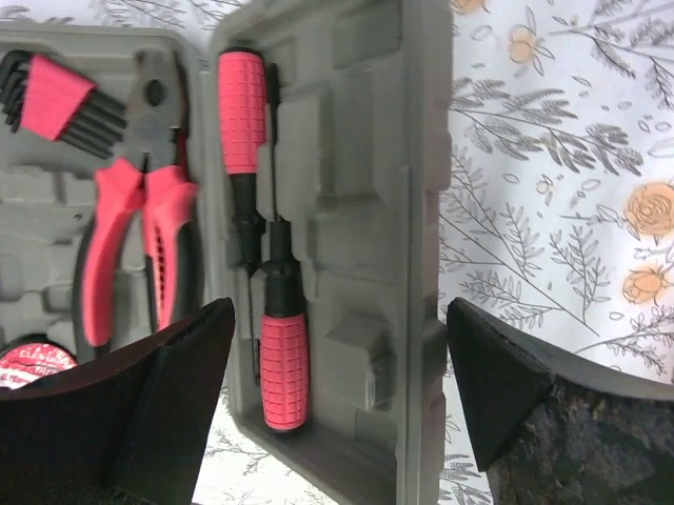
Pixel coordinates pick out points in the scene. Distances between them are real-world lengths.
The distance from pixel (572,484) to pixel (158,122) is 20.5 centimeters.
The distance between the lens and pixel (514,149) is 20.7 centimeters.
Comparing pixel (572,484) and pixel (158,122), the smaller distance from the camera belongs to pixel (572,484).
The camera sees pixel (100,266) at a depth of 19.6 centimeters.
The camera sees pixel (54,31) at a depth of 20.7 centimeters.
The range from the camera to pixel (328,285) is 17.4 centimeters.
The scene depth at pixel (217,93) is 18.9 centimeters.
